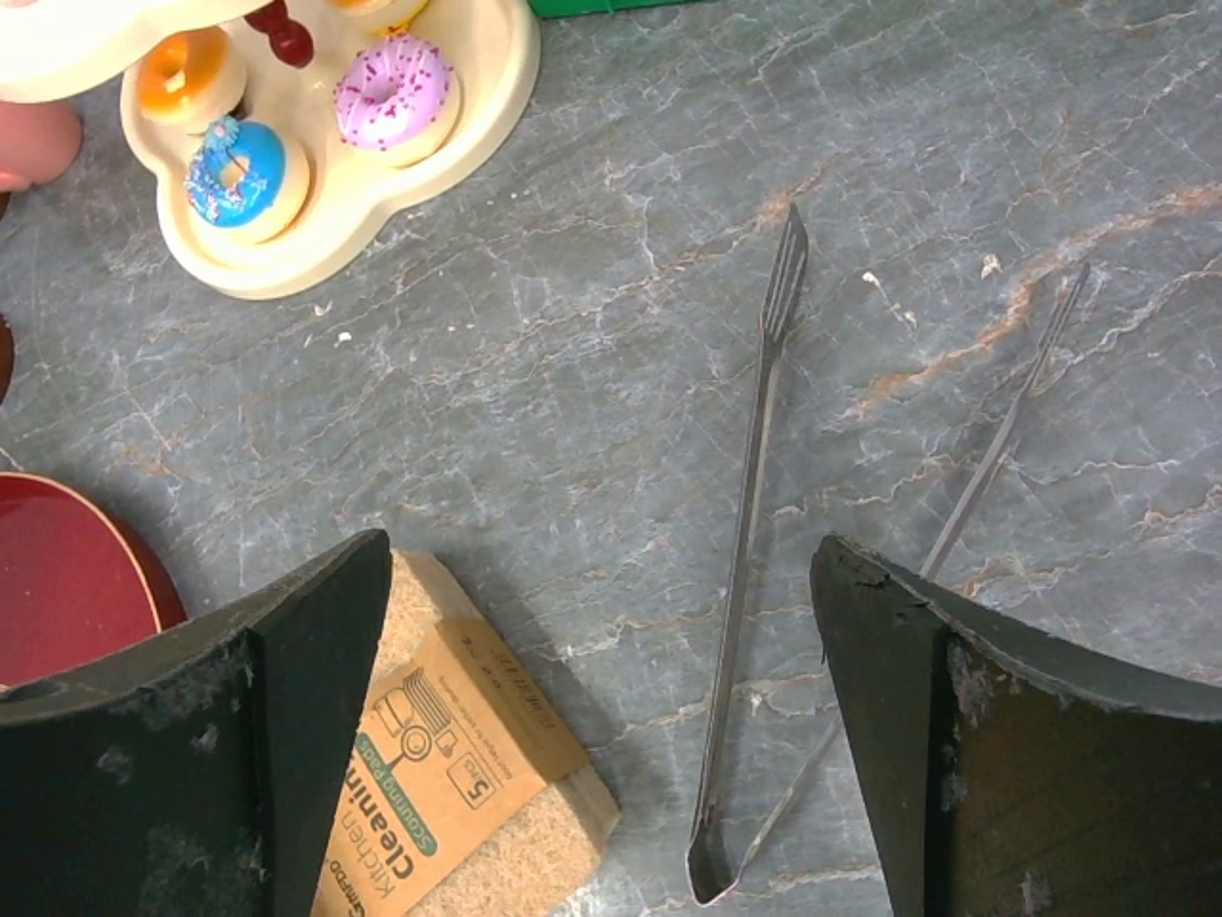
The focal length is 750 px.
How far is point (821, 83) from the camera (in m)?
0.354
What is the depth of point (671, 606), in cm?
32.1
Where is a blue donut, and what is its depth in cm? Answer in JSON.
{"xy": [235, 142], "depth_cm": 40.5}
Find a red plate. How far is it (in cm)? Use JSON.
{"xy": [86, 591], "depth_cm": 41.0}
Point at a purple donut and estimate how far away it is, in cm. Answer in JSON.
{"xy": [392, 90], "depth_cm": 38.8}
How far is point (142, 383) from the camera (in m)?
0.438
